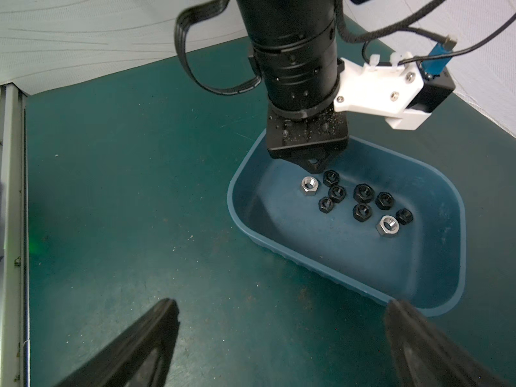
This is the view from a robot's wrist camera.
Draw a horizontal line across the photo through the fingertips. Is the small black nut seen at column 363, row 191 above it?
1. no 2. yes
2. yes
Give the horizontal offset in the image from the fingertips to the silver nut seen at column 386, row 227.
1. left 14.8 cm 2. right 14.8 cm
2. right 14.8 cm
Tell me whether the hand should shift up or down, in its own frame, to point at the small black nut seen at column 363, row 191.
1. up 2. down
2. down
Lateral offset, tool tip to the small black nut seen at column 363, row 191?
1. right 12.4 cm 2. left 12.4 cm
1. right 12.4 cm
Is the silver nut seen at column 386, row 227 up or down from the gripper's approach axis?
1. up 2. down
2. down
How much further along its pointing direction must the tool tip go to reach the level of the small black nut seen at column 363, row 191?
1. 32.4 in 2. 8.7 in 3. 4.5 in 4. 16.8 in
2. 8.7 in
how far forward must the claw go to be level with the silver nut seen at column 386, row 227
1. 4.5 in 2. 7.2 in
2. 7.2 in
